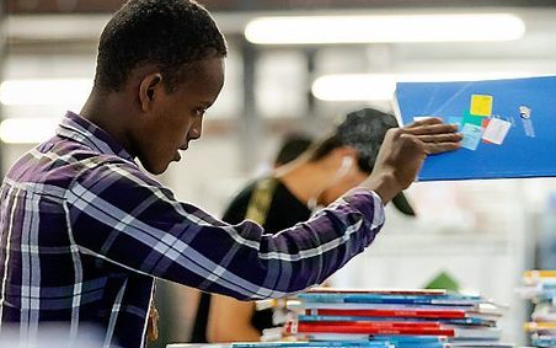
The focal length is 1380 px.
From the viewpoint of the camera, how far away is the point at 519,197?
10.4 meters

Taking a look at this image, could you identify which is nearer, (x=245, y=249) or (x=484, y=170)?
(x=245, y=249)

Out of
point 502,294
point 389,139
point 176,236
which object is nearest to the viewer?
point 176,236

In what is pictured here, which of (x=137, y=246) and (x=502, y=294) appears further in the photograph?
(x=502, y=294)

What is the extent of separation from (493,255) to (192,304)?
3.02 meters

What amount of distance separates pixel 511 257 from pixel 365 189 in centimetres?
728

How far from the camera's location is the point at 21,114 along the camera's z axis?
18113mm

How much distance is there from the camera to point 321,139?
185 inches

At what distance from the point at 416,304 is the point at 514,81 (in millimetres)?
547

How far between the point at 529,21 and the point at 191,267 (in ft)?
38.3

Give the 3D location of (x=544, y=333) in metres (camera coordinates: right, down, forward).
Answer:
(0.59, 0.36, 3.05)

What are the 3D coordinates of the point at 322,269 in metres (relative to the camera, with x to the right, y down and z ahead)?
(0.08, 0.17, 2.44)

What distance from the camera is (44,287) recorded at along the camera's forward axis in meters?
2.39

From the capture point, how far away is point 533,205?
457 inches

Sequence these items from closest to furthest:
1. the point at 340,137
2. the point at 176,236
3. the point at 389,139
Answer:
the point at 176,236 < the point at 389,139 < the point at 340,137

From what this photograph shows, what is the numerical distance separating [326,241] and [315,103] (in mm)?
10986

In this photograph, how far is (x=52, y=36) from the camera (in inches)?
614

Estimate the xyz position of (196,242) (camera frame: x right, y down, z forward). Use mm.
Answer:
(-134, 114, 2308)

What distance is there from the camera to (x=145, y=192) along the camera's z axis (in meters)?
2.32

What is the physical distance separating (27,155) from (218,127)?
53.7 feet

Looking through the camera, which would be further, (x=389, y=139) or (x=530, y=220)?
(x=530, y=220)

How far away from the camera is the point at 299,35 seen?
892 cm

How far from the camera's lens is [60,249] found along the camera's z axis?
2.37 meters
